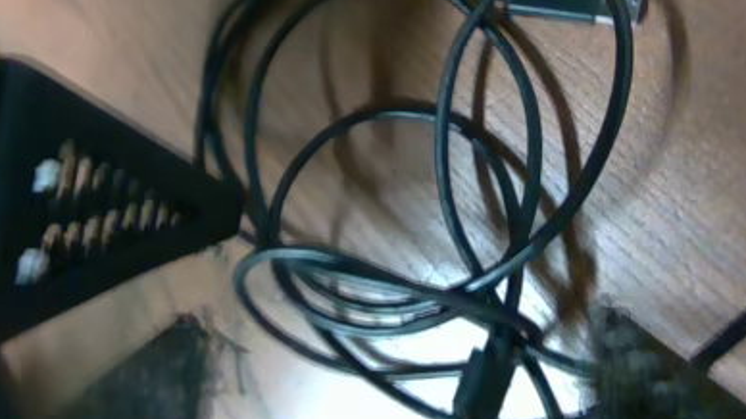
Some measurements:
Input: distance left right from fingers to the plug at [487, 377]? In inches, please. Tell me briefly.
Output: About 1 inch right, I think.
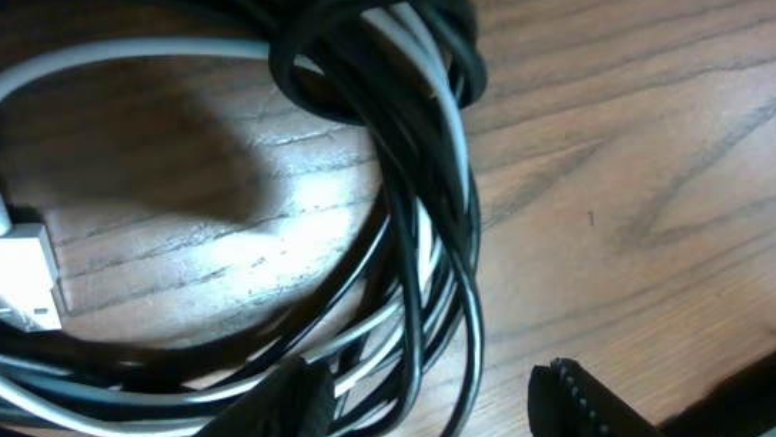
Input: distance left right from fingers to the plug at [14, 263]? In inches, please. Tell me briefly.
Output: About 3 inches left, I think.
